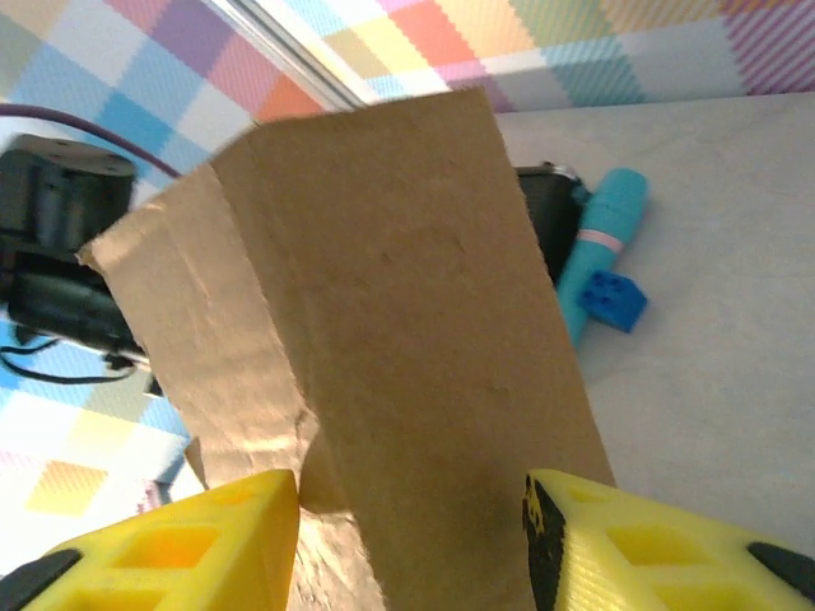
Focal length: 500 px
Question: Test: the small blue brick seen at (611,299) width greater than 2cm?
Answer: Yes

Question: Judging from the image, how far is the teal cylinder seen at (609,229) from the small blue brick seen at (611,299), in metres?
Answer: 0.067m or so.

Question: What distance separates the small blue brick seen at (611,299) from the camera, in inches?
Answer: Somewhere near 14.8in.

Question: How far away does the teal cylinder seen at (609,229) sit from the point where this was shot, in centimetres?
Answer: Its depth is about 40.8cm.

